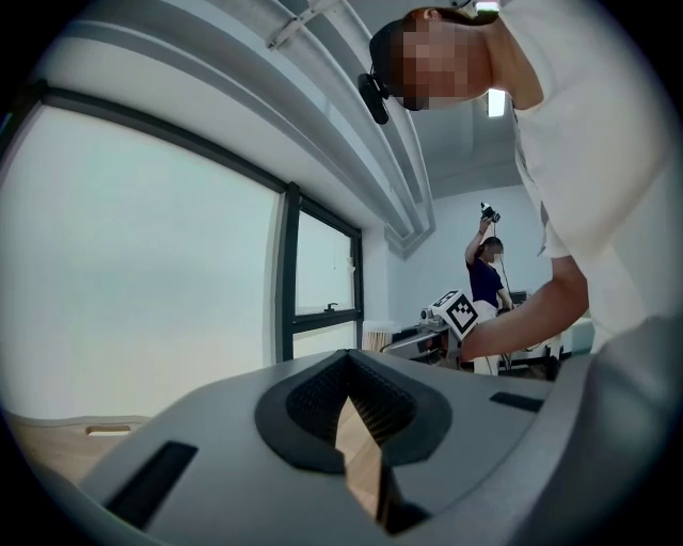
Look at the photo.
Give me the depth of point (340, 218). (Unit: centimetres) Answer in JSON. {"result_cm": 147.0}
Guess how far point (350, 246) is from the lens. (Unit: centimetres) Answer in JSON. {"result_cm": 166.5}
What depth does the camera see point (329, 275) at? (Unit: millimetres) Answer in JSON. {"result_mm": 1324}
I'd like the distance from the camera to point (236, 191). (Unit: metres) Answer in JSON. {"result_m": 0.741}
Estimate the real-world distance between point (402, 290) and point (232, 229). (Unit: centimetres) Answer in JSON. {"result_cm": 222.6}
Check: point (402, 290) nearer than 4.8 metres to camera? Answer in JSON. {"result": true}
